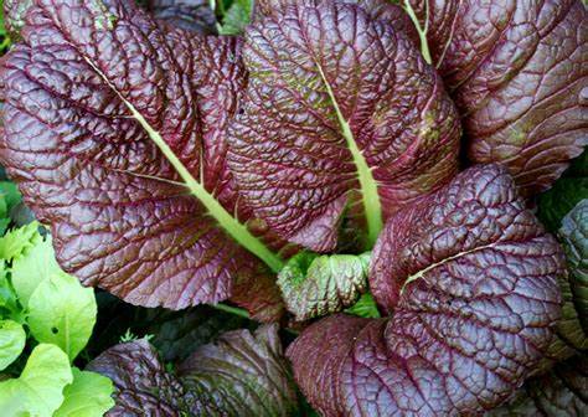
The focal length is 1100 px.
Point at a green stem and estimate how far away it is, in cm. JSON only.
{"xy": [361, 171], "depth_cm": 73.4}
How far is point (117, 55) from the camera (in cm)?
69.0
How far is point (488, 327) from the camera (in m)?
0.65
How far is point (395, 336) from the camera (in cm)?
69.2
